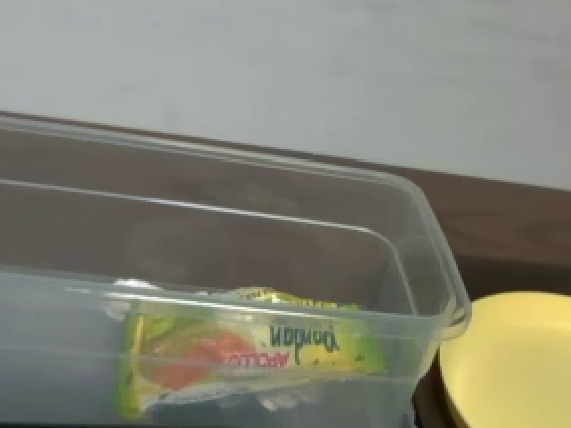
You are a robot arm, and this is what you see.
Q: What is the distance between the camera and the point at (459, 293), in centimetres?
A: Roughly 25.5 cm from the viewpoint.
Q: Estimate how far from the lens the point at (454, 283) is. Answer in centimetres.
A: Around 25.9 cm.
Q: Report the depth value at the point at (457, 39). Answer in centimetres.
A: It's 56.5 cm away.
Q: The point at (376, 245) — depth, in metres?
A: Roughly 0.348 m from the viewpoint.
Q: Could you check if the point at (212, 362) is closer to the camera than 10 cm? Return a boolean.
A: False
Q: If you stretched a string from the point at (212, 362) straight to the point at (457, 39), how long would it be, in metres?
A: Roughly 0.418 m in a straight line.
